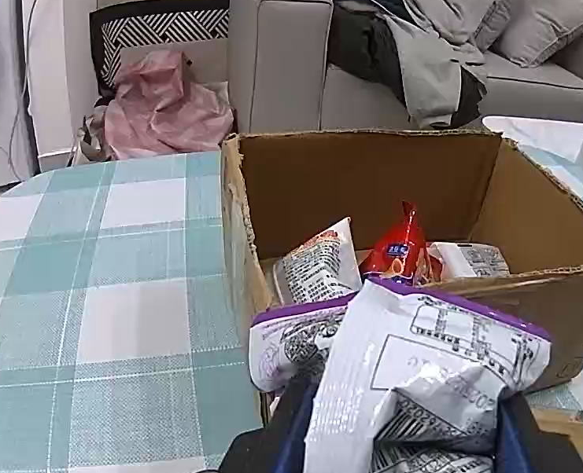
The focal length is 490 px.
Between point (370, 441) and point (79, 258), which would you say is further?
point (79, 258)

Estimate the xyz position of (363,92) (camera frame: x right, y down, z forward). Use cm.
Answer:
(23.9, -51.6, 166.4)

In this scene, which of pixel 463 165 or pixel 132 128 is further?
pixel 132 128

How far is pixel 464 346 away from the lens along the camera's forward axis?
0.099 meters

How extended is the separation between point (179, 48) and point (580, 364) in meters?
2.437

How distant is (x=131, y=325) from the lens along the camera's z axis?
15.11 inches

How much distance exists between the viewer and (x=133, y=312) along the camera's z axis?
39.6 centimetres

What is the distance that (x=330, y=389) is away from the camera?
95 millimetres

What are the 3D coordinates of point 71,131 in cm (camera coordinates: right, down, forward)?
(-93.5, -43.6, 185.1)

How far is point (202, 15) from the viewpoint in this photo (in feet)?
7.445

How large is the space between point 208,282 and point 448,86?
143.1 cm

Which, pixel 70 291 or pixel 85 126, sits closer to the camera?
pixel 70 291

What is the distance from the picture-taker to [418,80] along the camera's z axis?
1.565 meters

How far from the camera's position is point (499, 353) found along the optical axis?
0.099 m

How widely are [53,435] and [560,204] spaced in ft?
1.361

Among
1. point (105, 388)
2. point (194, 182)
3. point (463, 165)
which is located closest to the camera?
point (105, 388)

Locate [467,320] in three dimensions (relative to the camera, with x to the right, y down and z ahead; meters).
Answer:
(0.040, 0.019, 0.105)

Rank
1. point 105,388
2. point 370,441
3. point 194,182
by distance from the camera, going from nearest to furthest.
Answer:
point 370,441, point 105,388, point 194,182

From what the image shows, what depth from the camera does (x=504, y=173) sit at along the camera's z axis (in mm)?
400

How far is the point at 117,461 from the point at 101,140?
1871 mm

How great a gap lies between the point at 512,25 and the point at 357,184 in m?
1.972

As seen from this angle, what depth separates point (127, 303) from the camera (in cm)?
40.5

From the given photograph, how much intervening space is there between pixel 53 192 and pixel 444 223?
467mm
